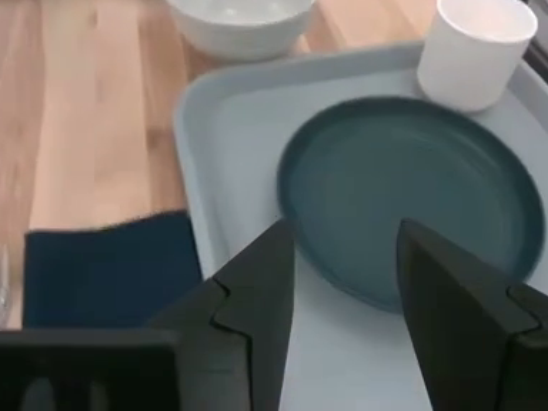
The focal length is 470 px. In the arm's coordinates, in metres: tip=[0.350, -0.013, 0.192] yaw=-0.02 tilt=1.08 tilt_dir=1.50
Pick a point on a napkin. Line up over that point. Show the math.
Napkin: pixel (107, 274)
Spot straight below the gripper: below the picture
Offset right in the picture: about -0.124 m
Offset up in the picture: about 0.087 m
Picture right, in the arm's axes = (cos(yaw), sin(yaw)) = (cos(-0.02), sin(-0.02)) = (1.000, -0.020)
Picture up, in the arm's axes = (-sin(yaw), cos(yaw)) = (0.020, 1.000)
Move = offset right * picture right + offset up * picture up = -0.124 * (1.000, -0.020) + 0.087 * (0.020, 1.000) = (-0.122, 0.089) m
Target = tip + move = (0.350, -0.013) + (-0.122, 0.089) = (0.228, 0.076) m
Distance to move = sqrt((-0.122)^2 + 0.089^2) = 0.151 m
Lined up before the move (within 0.02 m)? 0.151 >= 0.02, so no
